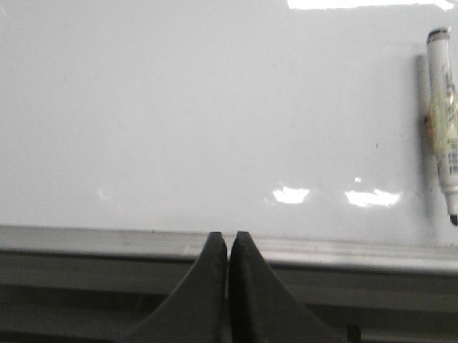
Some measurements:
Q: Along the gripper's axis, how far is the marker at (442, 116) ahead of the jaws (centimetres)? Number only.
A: 14.7
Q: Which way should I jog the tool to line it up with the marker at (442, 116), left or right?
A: right
